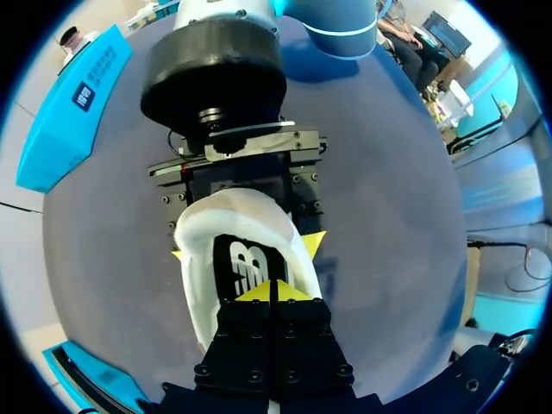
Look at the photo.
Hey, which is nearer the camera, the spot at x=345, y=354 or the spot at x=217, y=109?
The spot at x=217, y=109.

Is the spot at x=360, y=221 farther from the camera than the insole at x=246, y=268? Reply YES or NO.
YES.

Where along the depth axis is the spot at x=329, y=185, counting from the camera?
Approx. 190 millimetres.

